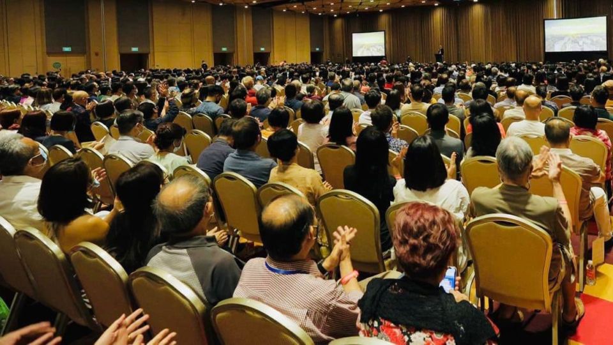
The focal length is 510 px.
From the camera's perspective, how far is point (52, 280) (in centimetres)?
269

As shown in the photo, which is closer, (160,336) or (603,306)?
(160,336)

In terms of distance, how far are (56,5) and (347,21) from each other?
20.5 m

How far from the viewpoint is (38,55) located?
20.4 meters

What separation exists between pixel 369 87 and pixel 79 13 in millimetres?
15598

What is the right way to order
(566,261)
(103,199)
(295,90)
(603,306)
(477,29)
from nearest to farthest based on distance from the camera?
(566,261) → (603,306) → (103,199) → (295,90) → (477,29)

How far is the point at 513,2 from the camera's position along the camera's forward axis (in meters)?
27.5

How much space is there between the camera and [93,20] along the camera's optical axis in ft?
71.1

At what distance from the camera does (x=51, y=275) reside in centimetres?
267

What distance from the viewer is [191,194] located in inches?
97.8

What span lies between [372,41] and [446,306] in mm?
34255

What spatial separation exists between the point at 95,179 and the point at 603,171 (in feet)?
13.9

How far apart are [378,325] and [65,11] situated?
75.1 feet

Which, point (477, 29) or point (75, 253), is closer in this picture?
point (75, 253)

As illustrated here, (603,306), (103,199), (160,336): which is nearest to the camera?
(160,336)

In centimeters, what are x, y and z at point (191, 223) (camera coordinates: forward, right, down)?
(245, -55, 24)

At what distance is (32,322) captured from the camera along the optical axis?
3.51 metres

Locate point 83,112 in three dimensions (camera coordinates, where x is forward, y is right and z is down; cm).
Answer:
(762, -334, -90)

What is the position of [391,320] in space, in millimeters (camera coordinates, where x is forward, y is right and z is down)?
(1688, 283, 490)

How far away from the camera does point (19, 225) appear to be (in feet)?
10.8

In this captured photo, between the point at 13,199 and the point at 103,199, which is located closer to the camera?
the point at 13,199

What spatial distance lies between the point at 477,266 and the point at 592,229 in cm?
271

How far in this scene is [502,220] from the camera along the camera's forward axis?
8.60 feet
